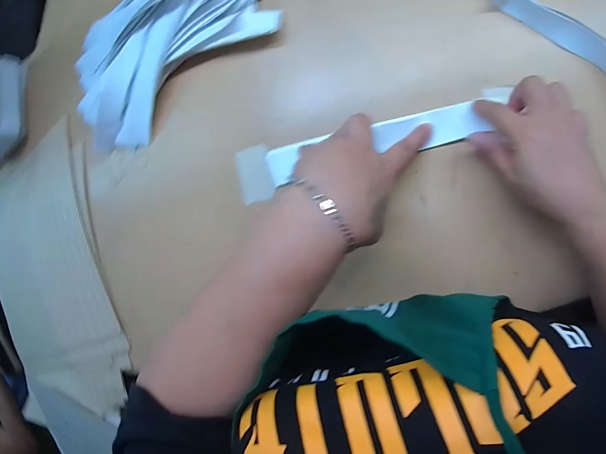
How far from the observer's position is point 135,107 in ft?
1.208

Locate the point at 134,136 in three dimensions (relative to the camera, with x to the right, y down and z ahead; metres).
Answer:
(-0.203, -0.098, 0.391)

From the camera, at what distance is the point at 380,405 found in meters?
0.191

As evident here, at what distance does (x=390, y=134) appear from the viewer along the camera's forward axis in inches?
11.21

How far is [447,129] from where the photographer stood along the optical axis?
0.288m

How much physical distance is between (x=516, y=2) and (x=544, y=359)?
0.297 m

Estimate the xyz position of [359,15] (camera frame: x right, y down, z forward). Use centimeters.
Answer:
(4.7, -20.3, 30.7)

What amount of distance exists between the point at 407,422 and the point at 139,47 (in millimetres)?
421

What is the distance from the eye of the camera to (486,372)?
0.175 m

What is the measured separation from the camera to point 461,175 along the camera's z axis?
30.3 centimetres

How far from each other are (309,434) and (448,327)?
4.68 inches

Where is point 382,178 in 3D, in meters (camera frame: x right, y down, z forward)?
(0.055, -0.034, 0.251)

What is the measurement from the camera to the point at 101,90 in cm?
37.9

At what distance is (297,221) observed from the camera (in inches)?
8.53

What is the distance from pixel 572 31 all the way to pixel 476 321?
10.49 inches

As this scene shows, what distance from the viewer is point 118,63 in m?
0.359

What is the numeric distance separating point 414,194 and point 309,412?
0.683 feet
